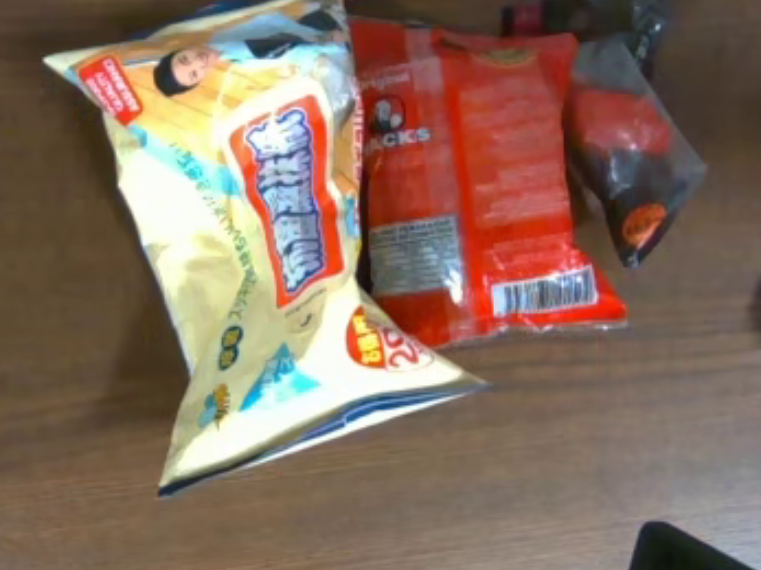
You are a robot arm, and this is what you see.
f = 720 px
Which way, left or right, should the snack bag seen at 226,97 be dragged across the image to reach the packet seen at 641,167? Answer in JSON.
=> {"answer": "right"}
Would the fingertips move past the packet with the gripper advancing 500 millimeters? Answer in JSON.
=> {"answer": true}
